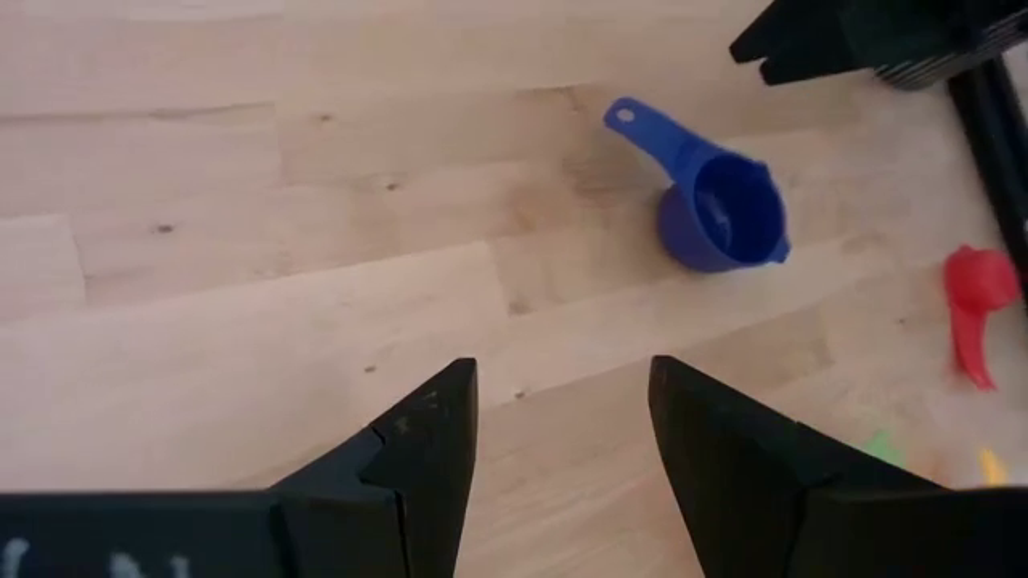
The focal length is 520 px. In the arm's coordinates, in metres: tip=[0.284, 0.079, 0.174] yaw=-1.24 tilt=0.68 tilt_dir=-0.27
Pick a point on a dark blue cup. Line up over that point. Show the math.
Dark blue cup: at (720, 204)
Going straight down, the gripper lands at: (394, 392)
Offset right in the image ≈ 0.218 m
Offset up in the image ≈ 0.129 m
Image right, in the arm's axes = (cos(yaw), sin(yaw)) = (cos(-1.24), sin(-1.24)) = (0.325, -0.946)
Image up, in the arm's axes = (-sin(yaw), cos(yaw)) = (0.946, 0.325)
Move = offset right · image right + offset up · image up = 0.218 · (0.325, -0.946) + 0.129 · (0.946, 0.325) = (0.193, -0.164) m
Target = tip + move = (0.284, 0.079) + (0.193, -0.164) = (0.477, -0.085) m
Length of the move = √(0.193² + (-0.164)²) = 0.253 m
Lined up before the move (within 0.02 m)? 0.253 ≥ 0.02, so no
